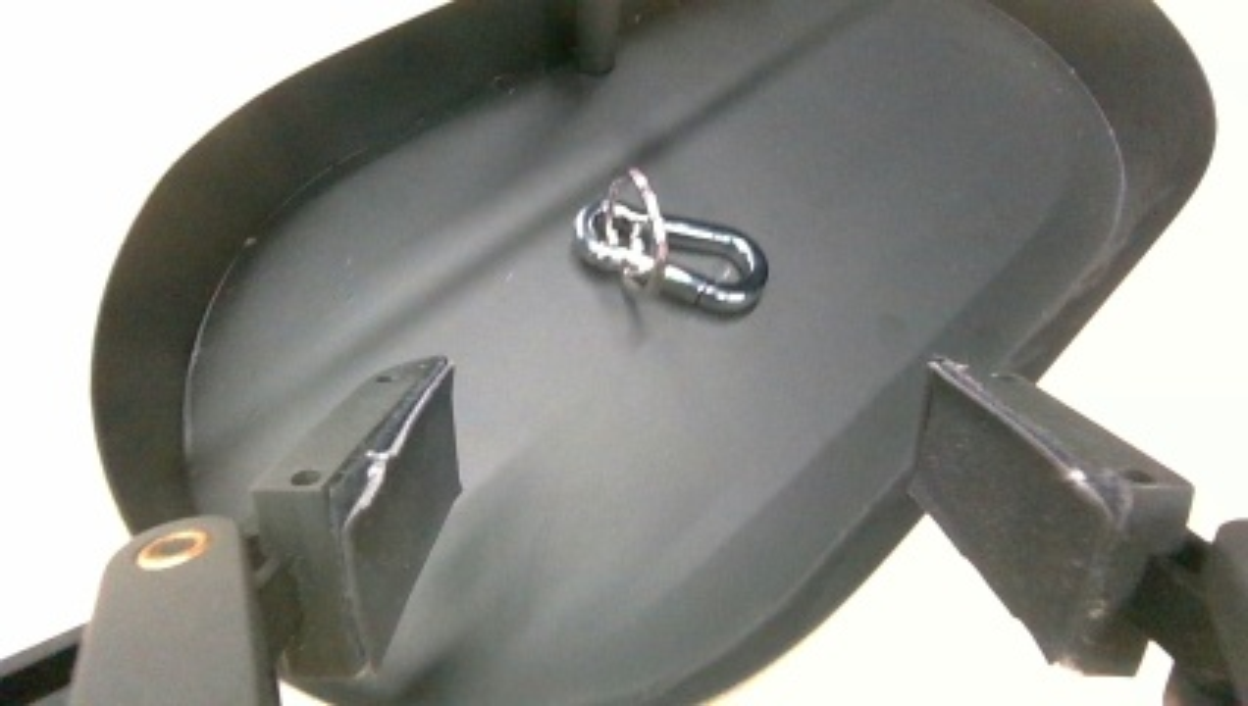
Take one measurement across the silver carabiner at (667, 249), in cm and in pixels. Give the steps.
True span ≈ 5.0 cm
Edges: (590, 204), (755, 301)
Span in the image = sqrt((755 - 590)^2 + (301 - 204)^2) = 191 px
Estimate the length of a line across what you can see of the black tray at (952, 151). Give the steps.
True span ≈ 21.2 cm
Edges: (98, 351), (1058, 351)
Span in the image = 1058 - 98 = 960 px
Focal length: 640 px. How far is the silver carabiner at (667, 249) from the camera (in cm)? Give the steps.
Depth = focal length * true span / span in the image = 640 * 5.0 / 191 = 16.8 cm
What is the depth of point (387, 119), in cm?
16.6
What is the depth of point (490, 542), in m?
0.128
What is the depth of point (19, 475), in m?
0.124
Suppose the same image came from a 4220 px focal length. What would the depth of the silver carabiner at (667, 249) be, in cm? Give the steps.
Depth = focal length * true span / span in the image = 4220 * 5.0 / 191 = 110.5 cm
